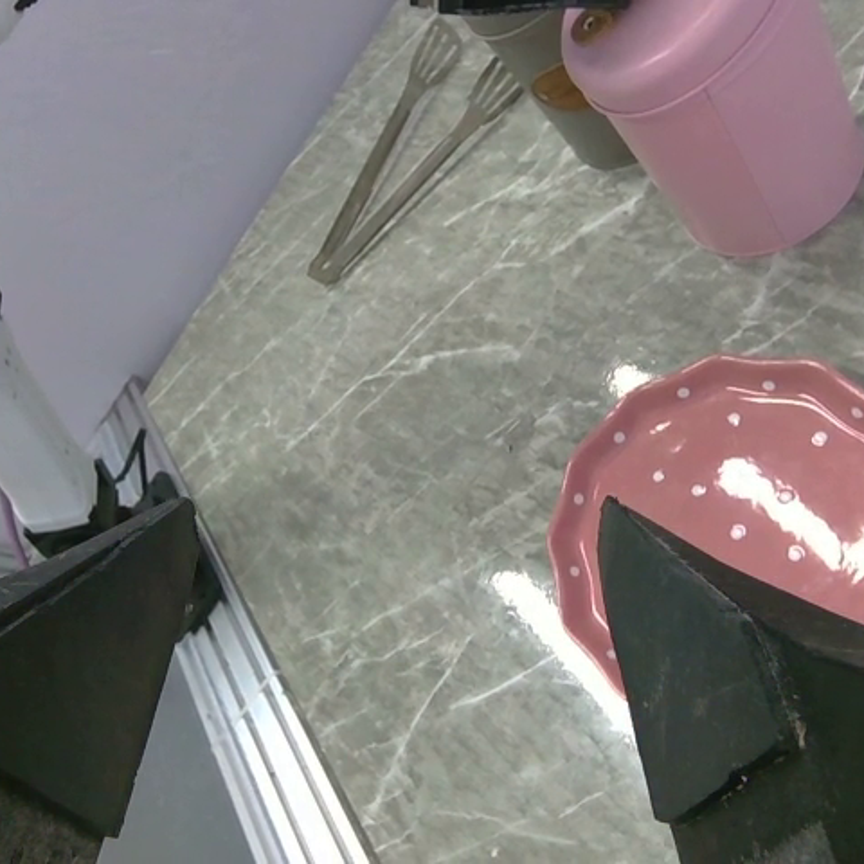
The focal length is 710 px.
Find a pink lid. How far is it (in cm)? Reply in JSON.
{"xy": [666, 45], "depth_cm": 29.7}
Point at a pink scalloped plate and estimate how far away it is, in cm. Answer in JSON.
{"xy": [771, 463], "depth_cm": 36.7}
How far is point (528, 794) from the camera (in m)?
0.401
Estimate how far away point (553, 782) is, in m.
0.394
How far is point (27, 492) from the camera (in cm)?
55.0
